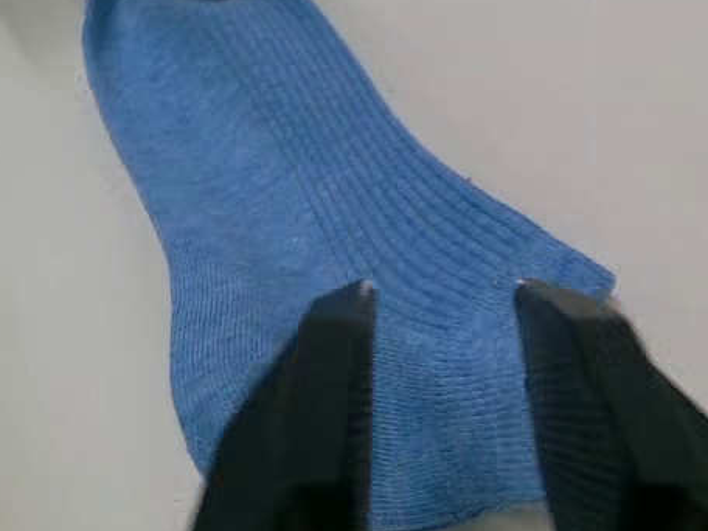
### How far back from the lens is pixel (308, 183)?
172 mm

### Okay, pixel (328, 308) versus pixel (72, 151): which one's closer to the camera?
pixel (328, 308)

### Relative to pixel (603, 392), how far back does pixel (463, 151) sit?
110 mm

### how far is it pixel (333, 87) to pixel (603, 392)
142 mm

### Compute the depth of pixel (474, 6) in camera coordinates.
204 mm

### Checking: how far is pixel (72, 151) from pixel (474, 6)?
141 mm

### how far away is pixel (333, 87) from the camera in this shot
186 mm

